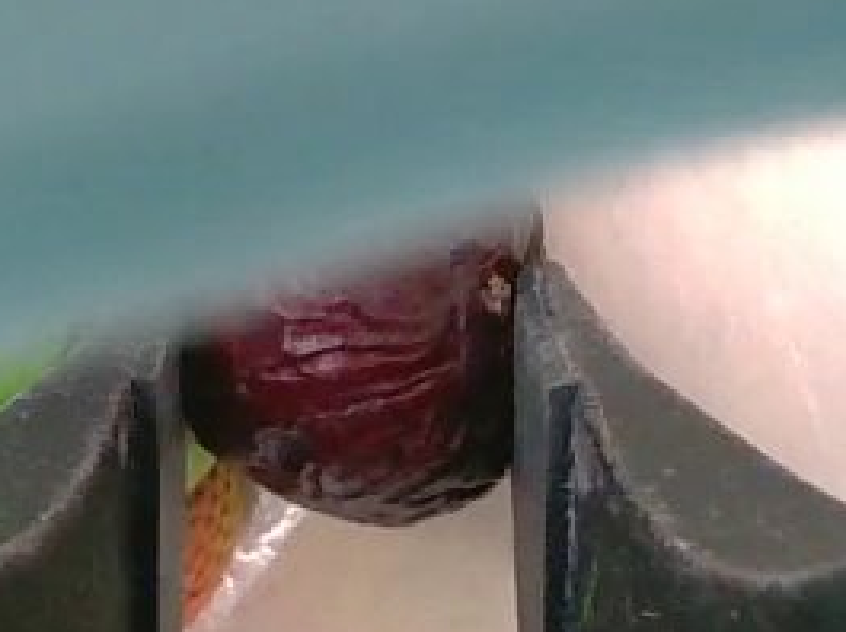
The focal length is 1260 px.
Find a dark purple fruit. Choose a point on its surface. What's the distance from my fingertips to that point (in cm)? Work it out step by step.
Where the fingertips would meet: pixel (359, 287), depth ≈ 15.0 cm
Dark purple fruit: pixel (359, 394), depth ≈ 12.2 cm
Forward = object depth - fingertip depth = 12.2 - 15.0 = -2.8 cm
Right of the fingertips ≈ 0.0 cm
Down from the fingertips ≈ 0.7 cm
Distance = √(forward² + right² + down²) = √((-2.8)² + 0.0² + 0.7²) = 2.9 cm
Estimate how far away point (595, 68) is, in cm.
16.0
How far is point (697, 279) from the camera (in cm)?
15.7
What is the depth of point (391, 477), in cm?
12.3
